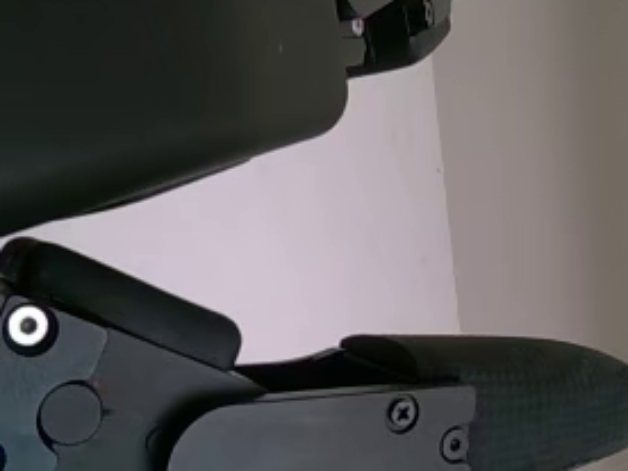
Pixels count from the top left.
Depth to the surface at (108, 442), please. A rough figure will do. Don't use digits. three inches
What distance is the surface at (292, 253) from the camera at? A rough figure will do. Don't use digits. fourteen inches
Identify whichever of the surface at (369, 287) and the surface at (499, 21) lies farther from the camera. the surface at (499, 21)
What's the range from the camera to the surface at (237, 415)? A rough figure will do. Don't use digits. three inches
